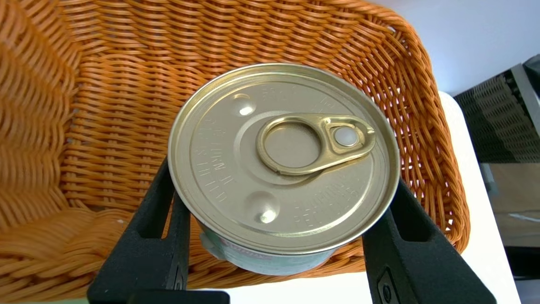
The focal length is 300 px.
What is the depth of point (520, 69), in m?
0.46
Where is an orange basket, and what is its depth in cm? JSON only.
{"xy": [77, 64], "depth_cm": 21.7}
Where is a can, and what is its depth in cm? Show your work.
Pixel: (284, 151)
Opposite edges: (190, 210), (382, 113)
Apparent size = √((382 - 190)² + (210 - 113)²) = 215 px
Actual size ≈ 6.9 cm
Distance from the camera = focal length · actual size / apparent size = 300 · 6.9 / 215 = 9.6 cm
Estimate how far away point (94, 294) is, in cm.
6.8
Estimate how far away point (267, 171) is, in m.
0.09
